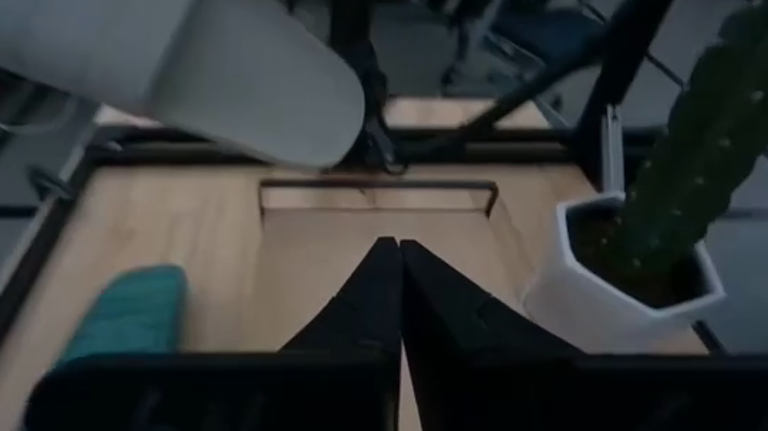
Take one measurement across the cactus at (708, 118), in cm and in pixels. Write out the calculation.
Physical size ≈ 6.5 cm
Opposite edges: (679, 98), (760, 153)
Apparent size = √((760 - 679)² + (153 - 98)²) = 98 px
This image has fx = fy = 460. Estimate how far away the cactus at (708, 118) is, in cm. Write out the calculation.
Depth = focal length · physical size / apparent size = 460 · 6.5 / 98 = 30.5 cm
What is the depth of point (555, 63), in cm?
63.1
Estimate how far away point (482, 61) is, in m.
2.387
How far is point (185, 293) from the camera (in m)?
0.467
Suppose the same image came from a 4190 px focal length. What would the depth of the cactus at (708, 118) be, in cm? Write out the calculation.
Depth = focal length · physical size / apparent size = 4190 · 6.5 / 98 = 277.9 cm
